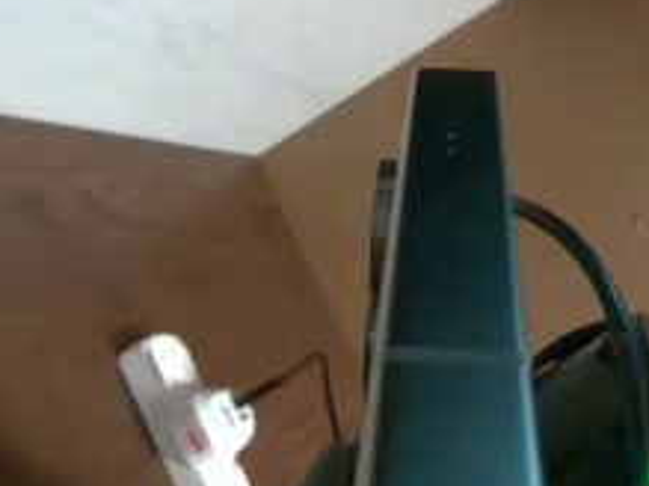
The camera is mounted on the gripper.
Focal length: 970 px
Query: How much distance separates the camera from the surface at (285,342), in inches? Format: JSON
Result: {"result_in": 40.0}
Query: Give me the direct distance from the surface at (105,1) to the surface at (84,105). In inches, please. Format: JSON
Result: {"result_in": 6.5}
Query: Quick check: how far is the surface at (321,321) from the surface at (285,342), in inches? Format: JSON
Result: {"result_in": 4.6}
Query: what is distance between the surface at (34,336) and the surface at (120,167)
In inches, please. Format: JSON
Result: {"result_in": 10.1}
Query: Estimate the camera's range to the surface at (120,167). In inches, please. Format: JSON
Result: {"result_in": 35.7}
